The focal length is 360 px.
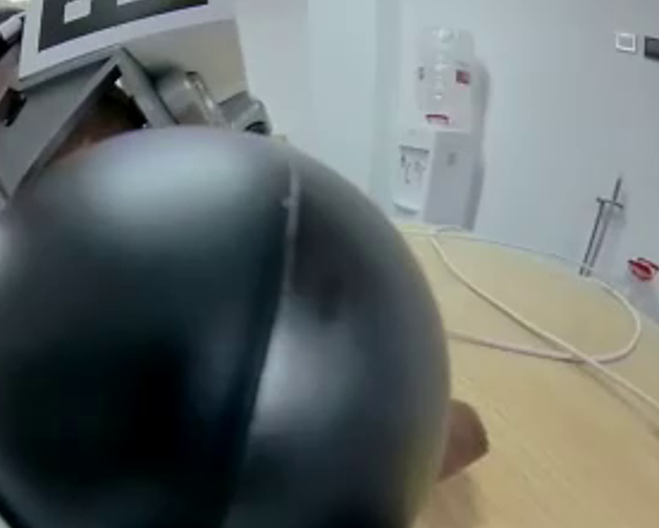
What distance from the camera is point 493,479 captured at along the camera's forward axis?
129 millimetres

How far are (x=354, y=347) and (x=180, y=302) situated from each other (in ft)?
0.116

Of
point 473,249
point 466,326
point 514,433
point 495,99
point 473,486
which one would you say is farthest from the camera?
point 495,99

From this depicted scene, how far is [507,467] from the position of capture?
13.5 centimetres

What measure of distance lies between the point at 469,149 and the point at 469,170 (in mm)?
99

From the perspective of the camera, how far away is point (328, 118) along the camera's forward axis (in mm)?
2222

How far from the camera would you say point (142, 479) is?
0.153 feet

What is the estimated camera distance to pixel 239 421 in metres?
0.057

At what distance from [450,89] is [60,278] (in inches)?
74.06

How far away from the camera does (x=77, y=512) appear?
4.2cm

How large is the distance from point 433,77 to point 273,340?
1896 millimetres

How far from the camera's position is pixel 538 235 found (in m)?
1.705

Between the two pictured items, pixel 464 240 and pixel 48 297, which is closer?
pixel 48 297

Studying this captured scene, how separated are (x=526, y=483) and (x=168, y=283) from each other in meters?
0.154

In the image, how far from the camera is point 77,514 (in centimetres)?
4.1

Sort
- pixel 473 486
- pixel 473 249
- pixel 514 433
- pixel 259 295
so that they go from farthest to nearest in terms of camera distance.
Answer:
pixel 473 249 > pixel 514 433 > pixel 473 486 > pixel 259 295

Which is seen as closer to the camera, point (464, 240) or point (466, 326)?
point (466, 326)

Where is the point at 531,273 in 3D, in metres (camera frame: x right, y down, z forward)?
(0.200, 0.002, 0.364)

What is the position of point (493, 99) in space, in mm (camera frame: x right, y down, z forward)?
(770, -777, 1725)

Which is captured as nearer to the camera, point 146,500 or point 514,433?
point 146,500

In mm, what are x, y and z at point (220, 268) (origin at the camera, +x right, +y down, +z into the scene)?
(-20, 0, 66)

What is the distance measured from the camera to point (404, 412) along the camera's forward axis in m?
0.076

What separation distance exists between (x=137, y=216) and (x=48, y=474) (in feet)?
0.175
